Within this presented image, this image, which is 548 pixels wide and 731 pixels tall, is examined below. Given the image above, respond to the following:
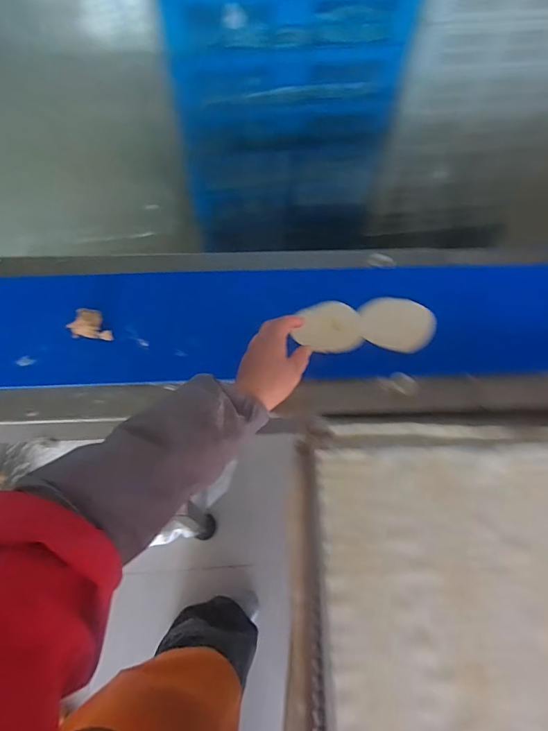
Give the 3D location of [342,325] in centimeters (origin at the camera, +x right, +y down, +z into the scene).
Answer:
(10.8, -6.3, 68.9)

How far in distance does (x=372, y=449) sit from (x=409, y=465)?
4.6 centimetres

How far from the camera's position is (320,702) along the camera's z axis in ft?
1.409

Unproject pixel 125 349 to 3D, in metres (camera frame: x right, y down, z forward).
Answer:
(-0.228, -0.025, 0.669)

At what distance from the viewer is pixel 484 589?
460 millimetres

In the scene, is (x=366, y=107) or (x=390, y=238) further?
(x=390, y=238)

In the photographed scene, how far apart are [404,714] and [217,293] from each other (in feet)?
1.862

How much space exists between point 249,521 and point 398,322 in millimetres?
861

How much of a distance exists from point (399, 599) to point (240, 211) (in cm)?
134.8

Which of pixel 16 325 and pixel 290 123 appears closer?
pixel 16 325

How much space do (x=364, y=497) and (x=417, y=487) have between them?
63 millimetres

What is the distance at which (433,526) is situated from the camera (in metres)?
0.486

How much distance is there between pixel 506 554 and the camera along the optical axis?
1.574 ft

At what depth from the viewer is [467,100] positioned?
125.0 centimetres

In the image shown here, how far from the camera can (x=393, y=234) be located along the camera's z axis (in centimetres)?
171.6

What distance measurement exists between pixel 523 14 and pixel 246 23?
0.670m

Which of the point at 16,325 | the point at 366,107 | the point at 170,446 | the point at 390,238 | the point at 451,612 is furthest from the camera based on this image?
the point at 390,238

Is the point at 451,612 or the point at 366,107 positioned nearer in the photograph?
the point at 451,612

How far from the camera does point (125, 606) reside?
3.936 ft

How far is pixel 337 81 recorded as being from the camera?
1139 mm

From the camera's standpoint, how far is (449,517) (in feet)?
1.611

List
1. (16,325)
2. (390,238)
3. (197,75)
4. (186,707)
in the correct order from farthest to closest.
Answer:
(390,238) > (197,75) > (16,325) > (186,707)

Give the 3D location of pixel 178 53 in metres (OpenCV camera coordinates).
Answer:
(-0.221, -0.725, 1.008)
